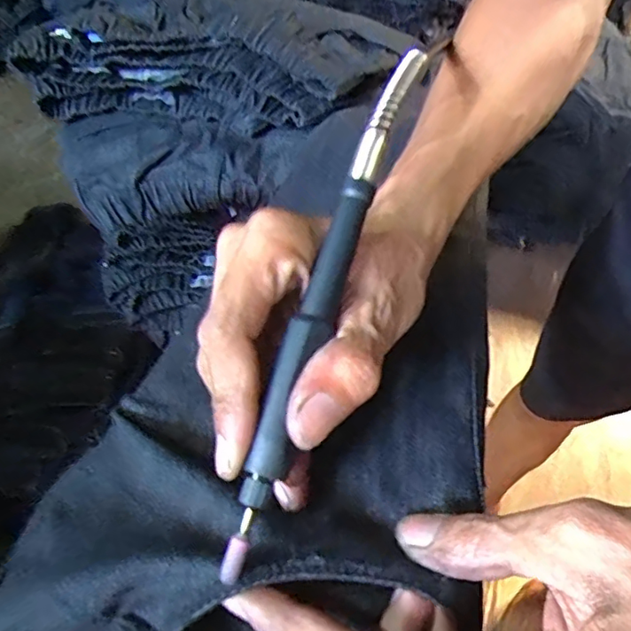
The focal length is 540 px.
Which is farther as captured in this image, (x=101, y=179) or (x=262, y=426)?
(x=101, y=179)

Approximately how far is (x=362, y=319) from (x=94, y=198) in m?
0.47

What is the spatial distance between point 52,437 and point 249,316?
89.9 cm

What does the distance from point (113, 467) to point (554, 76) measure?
319 mm

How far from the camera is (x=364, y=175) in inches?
8.59

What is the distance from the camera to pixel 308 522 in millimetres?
206

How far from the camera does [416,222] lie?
0.25 m

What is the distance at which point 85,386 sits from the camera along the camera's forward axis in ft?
3.23

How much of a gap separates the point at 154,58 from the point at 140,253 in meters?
0.27

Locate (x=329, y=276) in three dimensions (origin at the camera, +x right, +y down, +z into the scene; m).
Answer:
(0.005, -0.015, 0.205)

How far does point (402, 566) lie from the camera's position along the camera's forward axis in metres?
0.19

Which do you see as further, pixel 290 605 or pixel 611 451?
pixel 611 451

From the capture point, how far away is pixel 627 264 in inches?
19.40

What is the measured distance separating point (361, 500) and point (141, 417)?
10.8 centimetres

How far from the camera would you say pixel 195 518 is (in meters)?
0.20

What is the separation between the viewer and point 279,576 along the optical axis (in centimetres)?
18.1

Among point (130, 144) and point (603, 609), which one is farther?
point (130, 144)

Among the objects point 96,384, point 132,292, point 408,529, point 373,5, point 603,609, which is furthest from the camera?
point 373,5

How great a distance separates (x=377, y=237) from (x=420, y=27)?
3.850ft

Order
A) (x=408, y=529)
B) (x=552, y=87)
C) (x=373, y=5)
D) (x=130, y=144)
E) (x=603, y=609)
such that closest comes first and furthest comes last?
1. (x=603, y=609)
2. (x=408, y=529)
3. (x=552, y=87)
4. (x=130, y=144)
5. (x=373, y=5)

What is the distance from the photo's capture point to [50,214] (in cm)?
150.8

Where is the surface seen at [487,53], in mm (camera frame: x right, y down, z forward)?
(99, -150, 309)

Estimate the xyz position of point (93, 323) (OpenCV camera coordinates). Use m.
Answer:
(-0.440, 0.015, 1.065)
